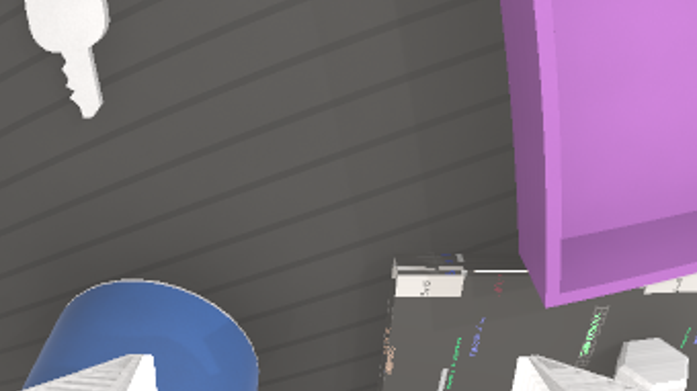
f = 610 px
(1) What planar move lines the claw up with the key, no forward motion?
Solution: Before approaching the key, the arm must first move 69 millimetres to the left and 76 millimetres up.
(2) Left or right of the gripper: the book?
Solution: The lateral correction needed for the book is to the right.
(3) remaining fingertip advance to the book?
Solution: For the fingertips to be even with the book, the arm must advance 53 millimetres.
